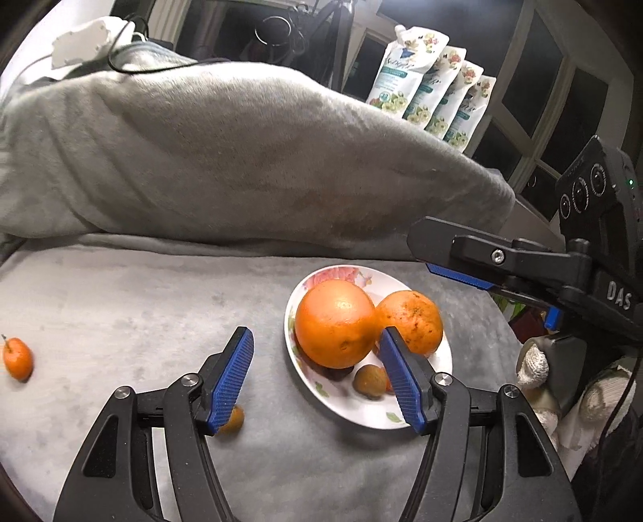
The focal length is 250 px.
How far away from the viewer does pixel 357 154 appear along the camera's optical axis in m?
0.226

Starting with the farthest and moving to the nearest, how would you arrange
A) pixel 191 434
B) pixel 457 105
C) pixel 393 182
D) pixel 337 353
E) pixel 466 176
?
pixel 457 105 > pixel 466 176 > pixel 393 182 > pixel 337 353 > pixel 191 434

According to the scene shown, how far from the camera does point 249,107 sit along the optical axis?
0.168 meters

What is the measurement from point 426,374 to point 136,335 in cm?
21.6

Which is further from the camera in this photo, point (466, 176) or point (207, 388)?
point (466, 176)

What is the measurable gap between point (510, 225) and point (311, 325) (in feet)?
1.769

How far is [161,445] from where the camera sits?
0.114 metres

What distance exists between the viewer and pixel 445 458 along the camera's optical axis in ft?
0.139

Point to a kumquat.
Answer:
(18, 358)

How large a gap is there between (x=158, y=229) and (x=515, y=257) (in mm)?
297

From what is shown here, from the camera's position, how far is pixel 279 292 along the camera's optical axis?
0.843 ft

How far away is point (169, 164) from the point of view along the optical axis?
17.8 centimetres

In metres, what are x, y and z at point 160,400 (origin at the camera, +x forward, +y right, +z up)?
(0.066, -0.056, -0.048)

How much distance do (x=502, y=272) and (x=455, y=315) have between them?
0.299 meters

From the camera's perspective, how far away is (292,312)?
20.6cm

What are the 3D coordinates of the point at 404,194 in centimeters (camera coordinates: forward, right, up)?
(28.5, 11.0, 9.0)

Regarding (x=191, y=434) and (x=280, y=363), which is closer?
(x=191, y=434)

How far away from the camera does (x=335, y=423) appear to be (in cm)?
17.2
